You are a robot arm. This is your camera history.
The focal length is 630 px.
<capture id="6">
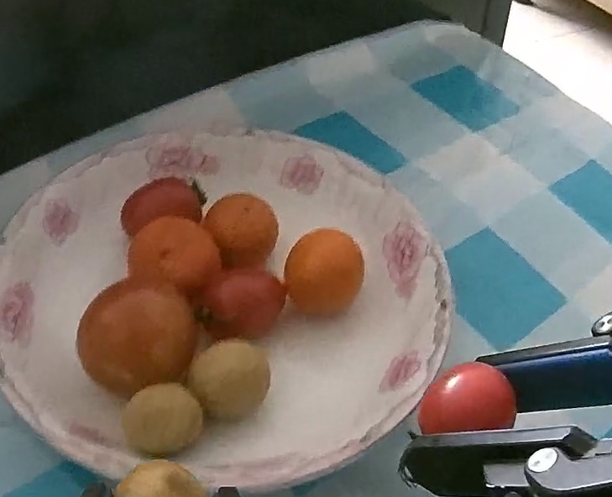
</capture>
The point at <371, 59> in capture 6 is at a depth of 396 millimeters.
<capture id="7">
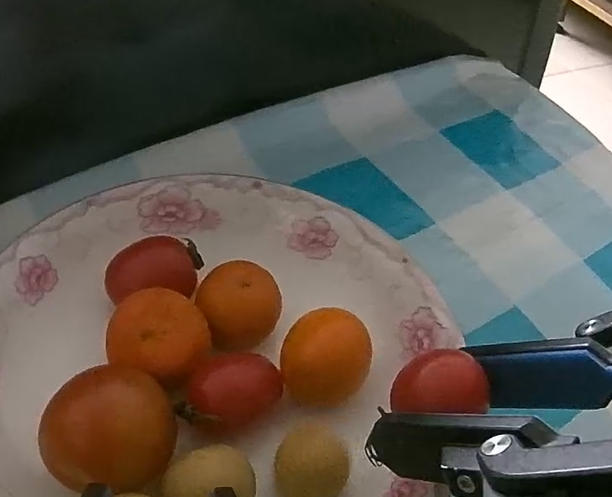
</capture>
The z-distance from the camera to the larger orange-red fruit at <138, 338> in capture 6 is 192 millimeters.
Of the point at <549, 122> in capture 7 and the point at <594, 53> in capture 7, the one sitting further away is the point at <594, 53> in capture 7.
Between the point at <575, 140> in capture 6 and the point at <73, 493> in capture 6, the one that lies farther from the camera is the point at <575, 140> in capture 6.
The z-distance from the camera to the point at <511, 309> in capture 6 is 270 millimeters.
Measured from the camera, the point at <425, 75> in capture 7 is 380 millimeters away.
